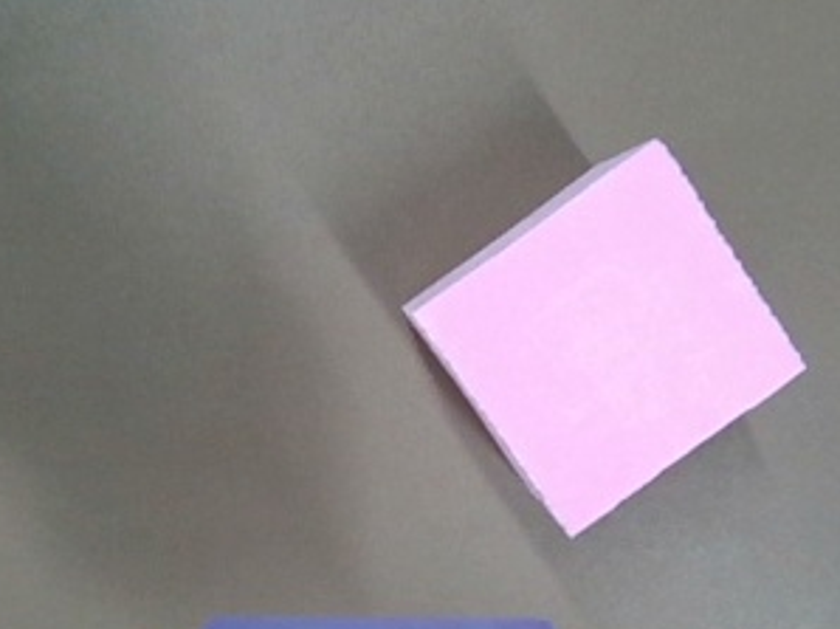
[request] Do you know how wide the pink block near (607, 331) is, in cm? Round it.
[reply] My estimate is 6 cm.
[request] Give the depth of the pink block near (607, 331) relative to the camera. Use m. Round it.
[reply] Somewhere near 0.23 m.
